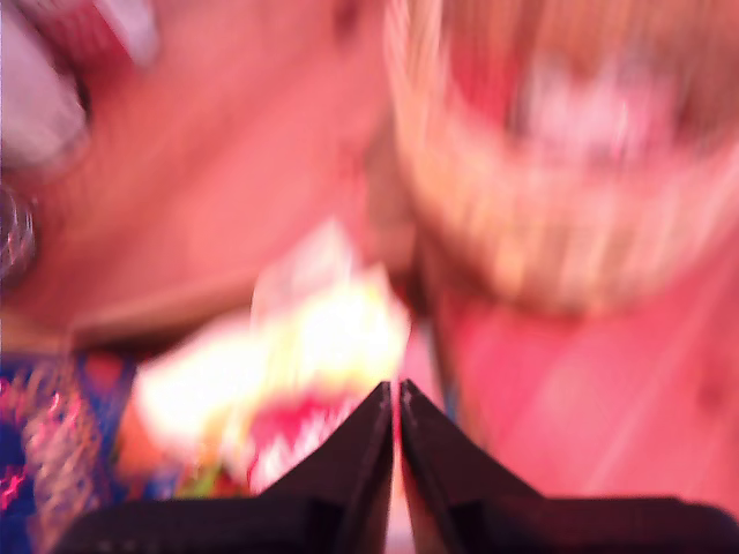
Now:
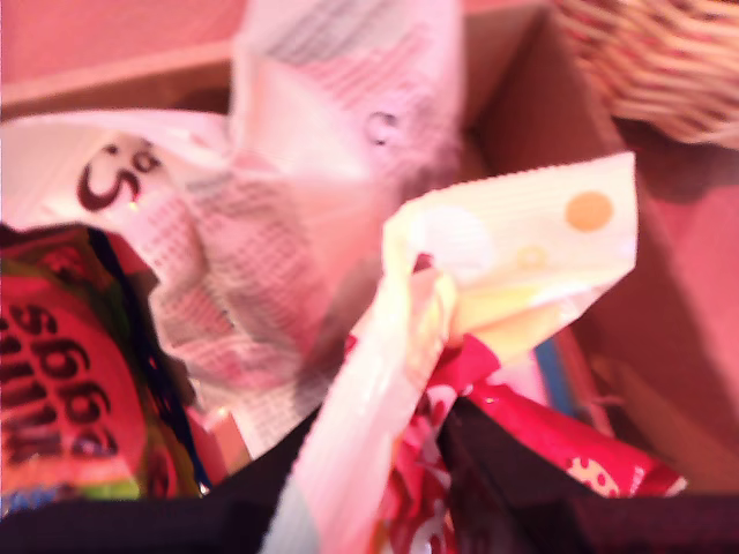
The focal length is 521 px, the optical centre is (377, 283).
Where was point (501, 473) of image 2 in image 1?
on the gripper
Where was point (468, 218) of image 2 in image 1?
[333, 334]
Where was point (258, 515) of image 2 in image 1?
on the gripper
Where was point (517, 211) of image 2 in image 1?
[358, 330]
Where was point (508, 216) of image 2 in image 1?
[353, 332]
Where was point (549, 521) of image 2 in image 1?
on the gripper
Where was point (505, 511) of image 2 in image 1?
on the gripper
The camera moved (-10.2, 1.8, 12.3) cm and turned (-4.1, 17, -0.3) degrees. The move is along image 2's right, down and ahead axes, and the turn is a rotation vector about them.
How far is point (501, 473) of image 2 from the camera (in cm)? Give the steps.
In image 1: it moves with the camera, so can't triangulate
Estimated depth ≈ 8.5 cm
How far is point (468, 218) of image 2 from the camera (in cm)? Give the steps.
In image 1: (333, 334)
Lens distortion: small
With the camera's turn undone = (333, 334) rotated by (4.1, -17, 0.3) degrees = (169, 298)
Shift in x = 169 - 468 = -299 px
Pixels from centre = 169 - 377 = -208 px
Depth = (focal length * move right - pixels from centre * move ahead) / shift = (521 * (-10.2) - (-208) * 12.3) / (-299) = (-5314.2 - (-2558.4)) / (-299) = -2755.8 / (-299) = 9.2 cm
